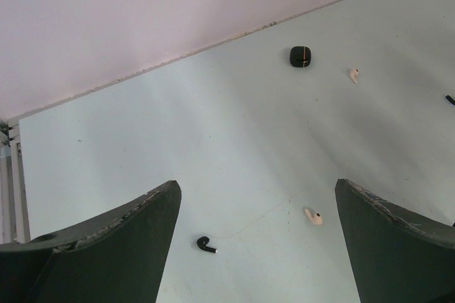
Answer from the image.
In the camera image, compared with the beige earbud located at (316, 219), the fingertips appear higher.
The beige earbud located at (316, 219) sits 27 centimeters from the gripper's fingertips.
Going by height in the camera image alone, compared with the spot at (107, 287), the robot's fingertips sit higher.
